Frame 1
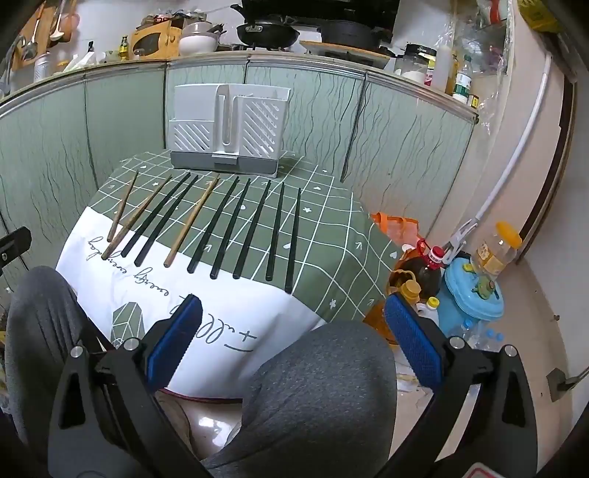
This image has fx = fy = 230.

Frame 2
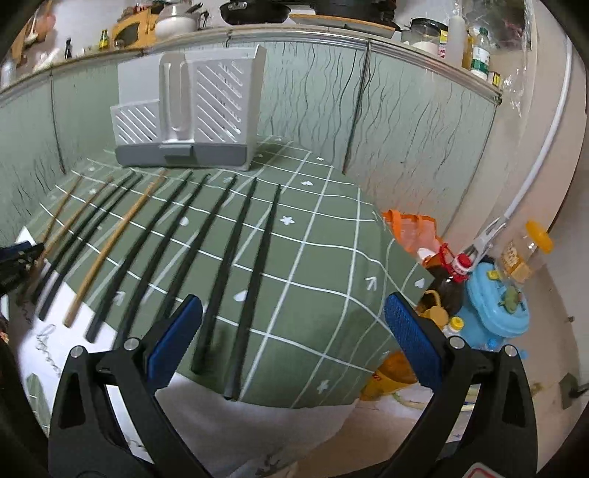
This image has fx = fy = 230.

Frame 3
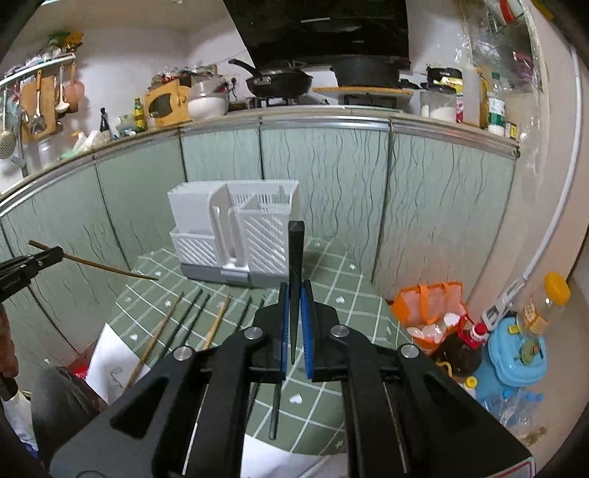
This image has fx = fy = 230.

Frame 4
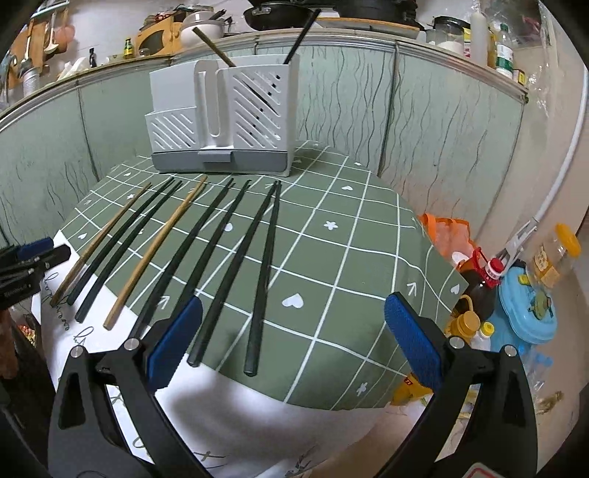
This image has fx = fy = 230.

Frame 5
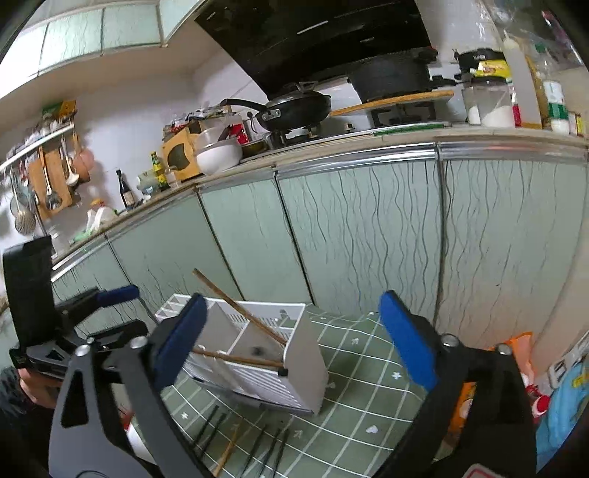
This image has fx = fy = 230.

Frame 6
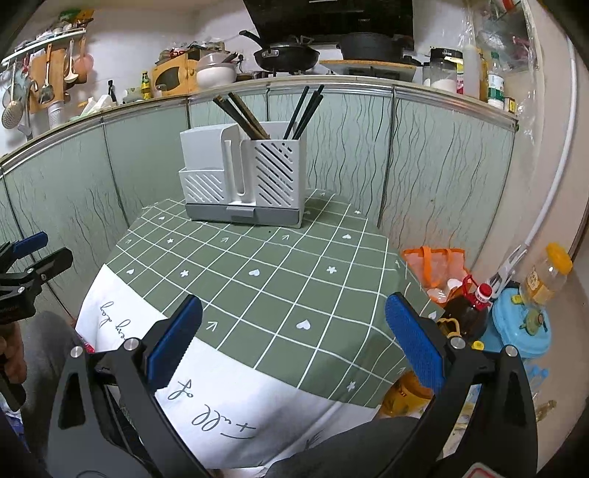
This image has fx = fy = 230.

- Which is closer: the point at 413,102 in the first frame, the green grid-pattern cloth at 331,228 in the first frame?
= green grid-pattern cloth at 331,228 in the first frame
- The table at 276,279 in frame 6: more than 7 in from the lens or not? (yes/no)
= Yes.
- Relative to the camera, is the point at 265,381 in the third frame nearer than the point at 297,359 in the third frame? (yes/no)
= Yes.
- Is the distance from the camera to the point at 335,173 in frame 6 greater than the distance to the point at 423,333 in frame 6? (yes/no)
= Yes.
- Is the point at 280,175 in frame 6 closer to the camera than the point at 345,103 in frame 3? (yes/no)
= Yes.
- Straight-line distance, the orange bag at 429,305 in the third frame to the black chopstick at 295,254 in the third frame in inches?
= 26.8
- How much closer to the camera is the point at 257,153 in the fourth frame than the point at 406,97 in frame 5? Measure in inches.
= 7.1
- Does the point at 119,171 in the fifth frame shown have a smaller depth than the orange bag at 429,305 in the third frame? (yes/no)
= No.
